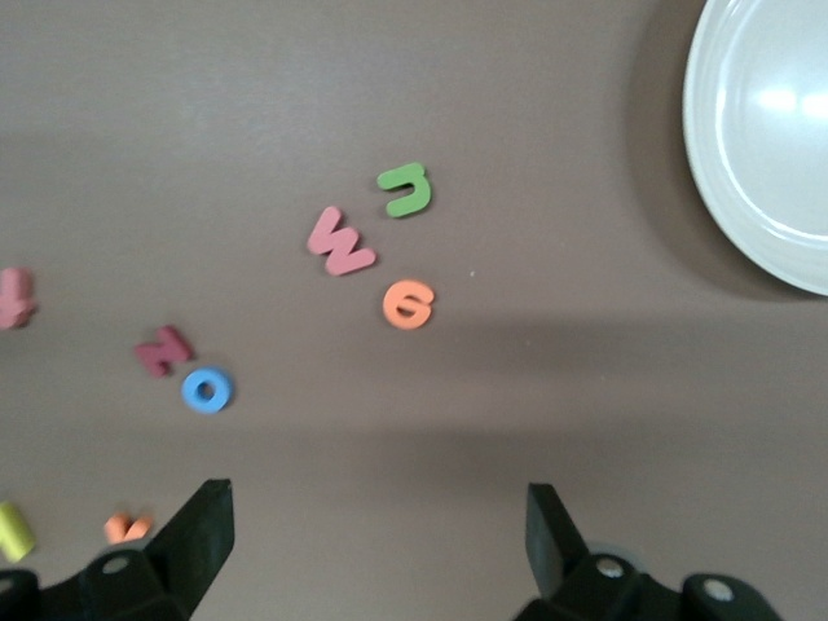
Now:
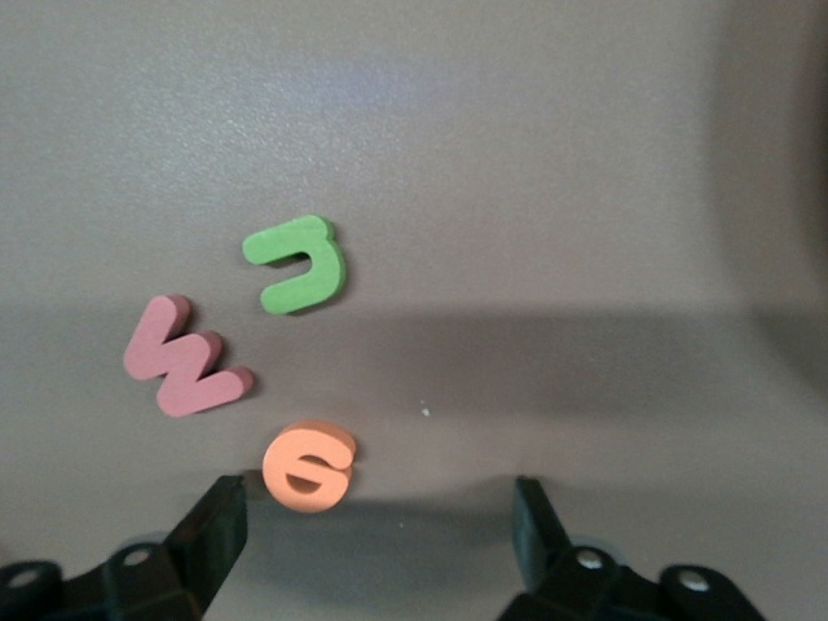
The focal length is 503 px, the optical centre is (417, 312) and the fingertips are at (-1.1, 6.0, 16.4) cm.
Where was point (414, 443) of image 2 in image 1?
[466, 292]
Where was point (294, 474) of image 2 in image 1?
[401, 306]
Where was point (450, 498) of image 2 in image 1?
[486, 322]
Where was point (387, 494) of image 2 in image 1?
[452, 318]
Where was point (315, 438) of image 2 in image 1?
[413, 286]
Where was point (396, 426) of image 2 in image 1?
[456, 282]
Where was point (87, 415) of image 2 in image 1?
[282, 276]
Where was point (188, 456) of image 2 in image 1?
[341, 298]
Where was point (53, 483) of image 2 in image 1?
[261, 317]
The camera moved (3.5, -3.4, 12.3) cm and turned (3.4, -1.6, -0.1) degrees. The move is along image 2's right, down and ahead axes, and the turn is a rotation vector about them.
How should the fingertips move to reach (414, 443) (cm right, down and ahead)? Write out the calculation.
In image 1: (466, 292)
Lens distortion: small
Corrected for the turn = (466, 292) rotated by (-3.4, 1.6, 0.1) degrees = (480, 322)
Shift in y = 322 - 443 = -121 px
Pixels from centre = 322 - 312 = 10 px
Depth = (focal length * move down - pixels from centre * move ahead) / shift = (503 * (-3.4) - 10 * 12.3) / (-121) = (-1710.2 - 123) / (-121) = -1833.2 / (-121) = 15.2 cm
Right of the camera = (x - centre x) * depth / focal length = (414 - 417) * 15.2 / 503 = -0.1 cm
Down from the camera = (y - centre y) * depth / focal length = (443 - 312) * 15.2 / 503 = 4.0 cm
Offset = (right, down, depth) - fingertips = (-0.1, 4.0, 15.2) - (-1.1, 6.0, 16.4) = (1.0, -2.0, -1.2) cm
Between the fingers? no
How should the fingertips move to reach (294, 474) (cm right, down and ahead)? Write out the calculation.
In image 1: (401, 306)
Lens distortion: small
Corrected for the turn = (401, 306) rotated by (-3.4, 1.6, 0.1) degrees = (415, 336)
Shift in y = 336 - 474 = -138 px
Pixels from centre = 336 - 312 = 24 px
Depth = (focal length * move down - pixels from centre * move ahead) / shift = (503 * (-3.4) - 24 * 12.3) / (-138) = (-1710.2 - 295.2) / (-138) = -2005.4 / (-138) = 14.5 cm
Right of the camera = (x - centre x) * depth / focal length = (294 - 417) * 14.5 / 503 = -3.5 cm
Down from the camera = (y - centre y) * depth / focal length = (474 - 312) * 14.5 / 503 = 4.7 cm
Offset = (right, down, depth) - fingertips = (-3.5, 4.7, 14.5) - (-1.1, 6.0, 16.4) = (-2.4, -1.3, -1.9) cm
Between the fingers? maybe
